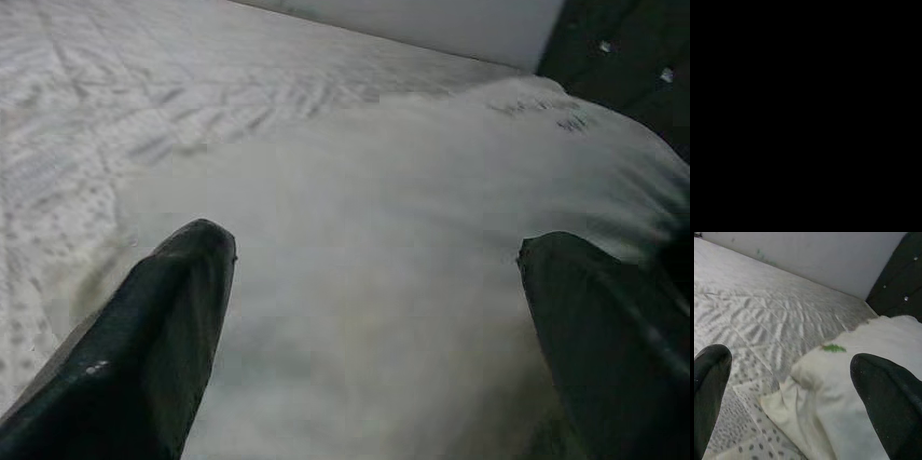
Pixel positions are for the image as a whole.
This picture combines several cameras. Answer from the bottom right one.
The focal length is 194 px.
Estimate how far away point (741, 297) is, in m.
0.71
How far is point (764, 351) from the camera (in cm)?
47.2
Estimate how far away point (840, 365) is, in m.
0.31
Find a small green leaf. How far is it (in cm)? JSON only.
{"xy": [833, 348], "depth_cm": 35.5}
